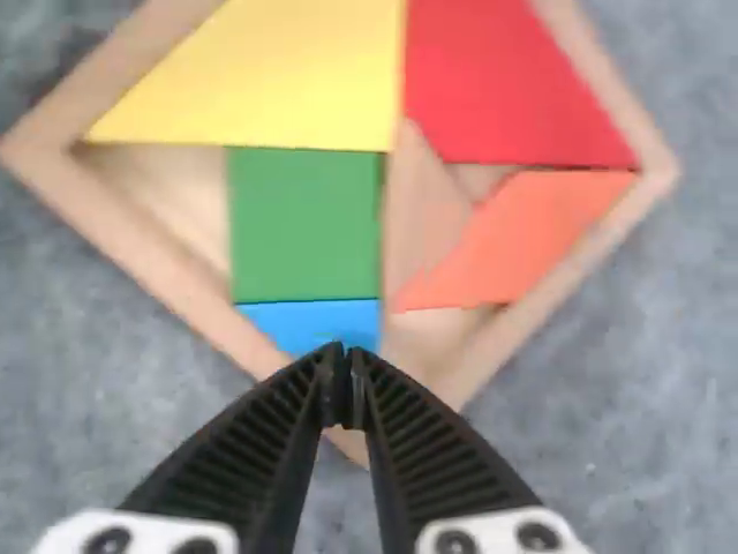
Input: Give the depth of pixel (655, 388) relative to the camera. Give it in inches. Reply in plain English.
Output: Pixel (655, 388) sits about 6.6 in away.
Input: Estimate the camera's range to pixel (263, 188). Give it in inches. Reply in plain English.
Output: Maybe 4.8 in.
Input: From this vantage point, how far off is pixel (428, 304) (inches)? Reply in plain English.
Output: I'd say 5.5 in.
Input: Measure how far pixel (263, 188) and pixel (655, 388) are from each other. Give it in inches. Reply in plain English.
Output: Straight line: 5.4 in.
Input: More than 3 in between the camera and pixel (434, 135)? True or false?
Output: True
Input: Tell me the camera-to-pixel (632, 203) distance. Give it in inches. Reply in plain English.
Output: Its depth is about 6.0 in.
